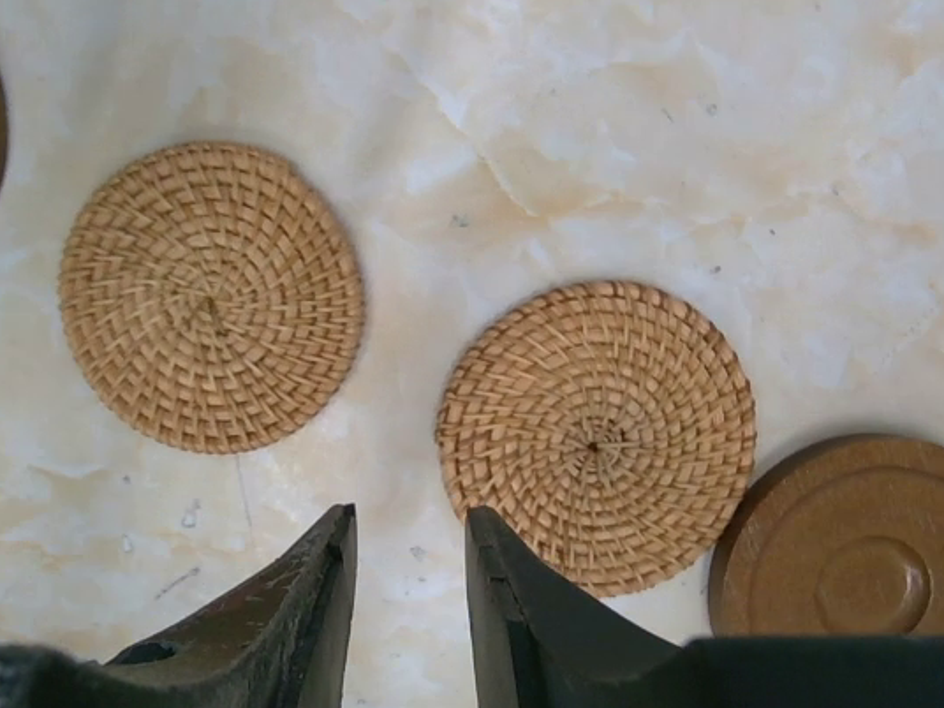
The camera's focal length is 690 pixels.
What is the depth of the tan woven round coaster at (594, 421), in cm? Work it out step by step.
Actual span ≈ 10.5 cm
Edge pixels: (471, 349), (735, 504)
Span in the image = √((735 − 471)² + (504 − 349)²) = 306 px
Distance = focal length × actual span ÷ span in the image = 690 × 10.5 ÷ 306 = 23.7 cm
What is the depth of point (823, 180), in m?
0.224
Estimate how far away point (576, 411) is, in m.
0.227
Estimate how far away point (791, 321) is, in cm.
23.0
